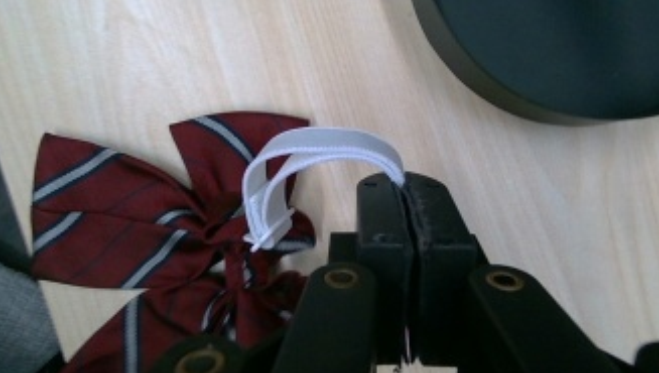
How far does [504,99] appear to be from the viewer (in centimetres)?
17.1

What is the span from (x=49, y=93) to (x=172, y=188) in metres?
0.070

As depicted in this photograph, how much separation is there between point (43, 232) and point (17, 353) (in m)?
0.203

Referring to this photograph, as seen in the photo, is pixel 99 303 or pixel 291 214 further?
pixel 99 303

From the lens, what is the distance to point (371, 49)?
0.192 metres

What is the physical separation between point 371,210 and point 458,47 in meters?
0.103

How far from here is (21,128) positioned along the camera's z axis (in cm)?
20.0

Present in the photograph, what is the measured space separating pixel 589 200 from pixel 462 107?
0.072 meters

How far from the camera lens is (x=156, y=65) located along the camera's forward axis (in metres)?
0.196

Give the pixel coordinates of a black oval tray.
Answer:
(492, 65)

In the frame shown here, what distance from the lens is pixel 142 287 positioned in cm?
19.7

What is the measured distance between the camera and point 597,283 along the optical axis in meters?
0.193

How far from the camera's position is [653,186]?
0.623 feet

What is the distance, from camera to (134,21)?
0.195 meters

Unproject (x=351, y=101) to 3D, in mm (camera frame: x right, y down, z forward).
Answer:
(10, -38, 194)

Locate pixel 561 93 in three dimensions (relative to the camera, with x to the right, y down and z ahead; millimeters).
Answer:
(102, -41, 186)
